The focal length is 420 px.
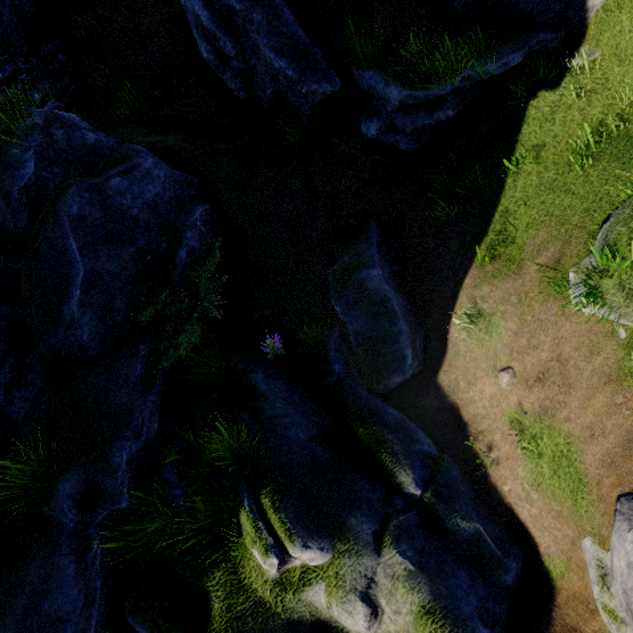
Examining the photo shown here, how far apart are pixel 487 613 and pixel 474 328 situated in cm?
419

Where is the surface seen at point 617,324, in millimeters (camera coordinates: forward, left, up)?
(4927, -3731, -102)

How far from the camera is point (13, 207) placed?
317 inches

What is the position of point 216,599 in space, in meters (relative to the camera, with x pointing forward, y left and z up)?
(5.68, 1.29, -3.77)

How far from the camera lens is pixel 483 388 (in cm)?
706

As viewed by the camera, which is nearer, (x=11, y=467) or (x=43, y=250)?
(x=11, y=467)

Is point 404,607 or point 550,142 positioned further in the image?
point 550,142

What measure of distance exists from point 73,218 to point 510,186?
24.5 ft

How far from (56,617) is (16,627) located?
405 mm

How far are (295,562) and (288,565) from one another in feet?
0.47

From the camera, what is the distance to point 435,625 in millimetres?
5182

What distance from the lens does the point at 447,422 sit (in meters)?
7.41

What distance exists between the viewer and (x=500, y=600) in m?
5.76

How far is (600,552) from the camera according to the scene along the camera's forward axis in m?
4.94

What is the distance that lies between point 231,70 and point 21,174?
221 inches

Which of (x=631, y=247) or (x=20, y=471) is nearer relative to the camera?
(x=631, y=247)

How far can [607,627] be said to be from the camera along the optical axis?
496cm

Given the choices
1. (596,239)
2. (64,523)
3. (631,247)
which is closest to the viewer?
(631,247)

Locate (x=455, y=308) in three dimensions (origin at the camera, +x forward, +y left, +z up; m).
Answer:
(7.62, -2.60, 0.14)

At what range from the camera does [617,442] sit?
15.3 ft

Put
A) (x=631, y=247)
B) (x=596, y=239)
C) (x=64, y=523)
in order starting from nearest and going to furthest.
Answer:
(x=631, y=247) → (x=596, y=239) → (x=64, y=523)

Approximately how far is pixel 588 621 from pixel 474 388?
354 cm

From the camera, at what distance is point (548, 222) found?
6.41 metres
